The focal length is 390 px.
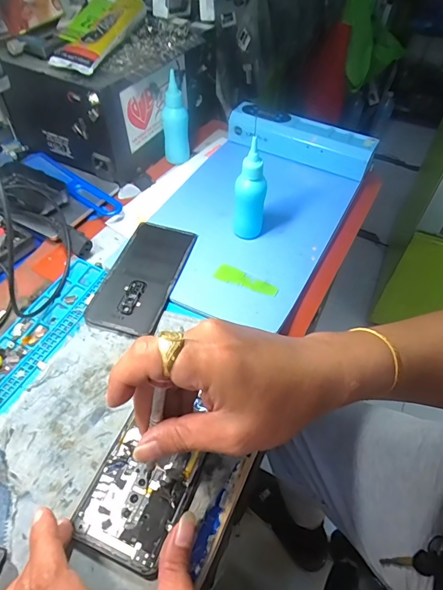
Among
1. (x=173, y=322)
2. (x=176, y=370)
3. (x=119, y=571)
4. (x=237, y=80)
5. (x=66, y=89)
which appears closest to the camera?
(x=176, y=370)

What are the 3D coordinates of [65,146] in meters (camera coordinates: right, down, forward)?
(-0.210, -0.200, 0.524)

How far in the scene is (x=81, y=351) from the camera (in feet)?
1.223

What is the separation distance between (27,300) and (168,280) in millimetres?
147

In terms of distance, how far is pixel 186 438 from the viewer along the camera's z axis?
23.3 centimetres

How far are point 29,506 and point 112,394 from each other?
0.149 m

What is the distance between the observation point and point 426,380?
30.3 cm

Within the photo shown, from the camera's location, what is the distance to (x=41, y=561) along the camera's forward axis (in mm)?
222

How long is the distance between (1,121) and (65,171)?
0.469 feet

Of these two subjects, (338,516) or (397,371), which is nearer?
(397,371)

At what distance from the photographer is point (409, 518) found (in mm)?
474

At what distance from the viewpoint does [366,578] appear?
0.533 meters

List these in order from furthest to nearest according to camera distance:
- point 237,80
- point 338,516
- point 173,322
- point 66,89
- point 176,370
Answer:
point 237,80 > point 338,516 > point 66,89 > point 173,322 > point 176,370

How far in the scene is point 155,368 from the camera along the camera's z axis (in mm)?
208

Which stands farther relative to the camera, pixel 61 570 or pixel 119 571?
pixel 119 571

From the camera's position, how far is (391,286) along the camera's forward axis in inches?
46.97

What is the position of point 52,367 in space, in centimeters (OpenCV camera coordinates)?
(-15.6, 6.7, 36.0)

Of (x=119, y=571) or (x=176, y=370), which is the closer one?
(x=176, y=370)

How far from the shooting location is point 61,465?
0.310 m

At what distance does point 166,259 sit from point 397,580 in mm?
488

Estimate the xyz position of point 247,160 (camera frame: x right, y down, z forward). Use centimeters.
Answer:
(2.6, -13.6, 39.2)

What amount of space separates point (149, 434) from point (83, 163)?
0.413m

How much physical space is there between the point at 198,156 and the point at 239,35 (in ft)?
1.081
